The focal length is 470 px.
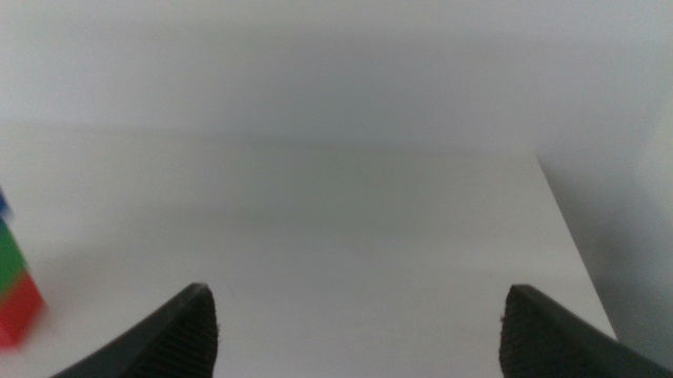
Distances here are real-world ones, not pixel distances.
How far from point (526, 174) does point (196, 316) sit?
57.3cm

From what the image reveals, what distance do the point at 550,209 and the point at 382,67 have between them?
26.0 cm

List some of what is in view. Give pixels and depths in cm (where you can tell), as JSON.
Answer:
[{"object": "red cube", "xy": [19, 313], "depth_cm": 39.2}, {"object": "green cube", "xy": [11, 260]}]

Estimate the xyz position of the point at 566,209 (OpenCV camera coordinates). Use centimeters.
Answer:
(33.8, 2.6, 68.1)

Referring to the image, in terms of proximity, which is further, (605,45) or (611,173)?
(611,173)

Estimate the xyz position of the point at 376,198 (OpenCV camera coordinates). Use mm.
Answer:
(56, 9, 555)

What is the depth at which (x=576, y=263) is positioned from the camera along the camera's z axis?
0.470m

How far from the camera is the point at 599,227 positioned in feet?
2.274

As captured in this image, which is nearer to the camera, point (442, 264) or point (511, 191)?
point (442, 264)

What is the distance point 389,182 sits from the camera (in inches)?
23.01

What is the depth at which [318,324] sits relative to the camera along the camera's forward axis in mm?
408

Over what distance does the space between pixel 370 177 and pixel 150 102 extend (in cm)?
32.1

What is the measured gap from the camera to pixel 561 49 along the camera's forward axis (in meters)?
0.561

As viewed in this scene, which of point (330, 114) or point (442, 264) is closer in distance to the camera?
point (442, 264)

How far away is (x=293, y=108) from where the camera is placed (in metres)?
0.635

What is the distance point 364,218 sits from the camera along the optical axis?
526 millimetres

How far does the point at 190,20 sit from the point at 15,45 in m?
0.250

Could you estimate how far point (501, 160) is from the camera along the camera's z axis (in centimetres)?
63.0
